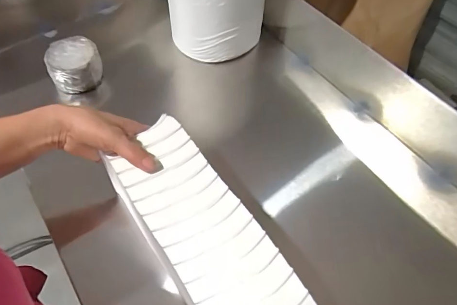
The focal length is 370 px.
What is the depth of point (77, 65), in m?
0.601
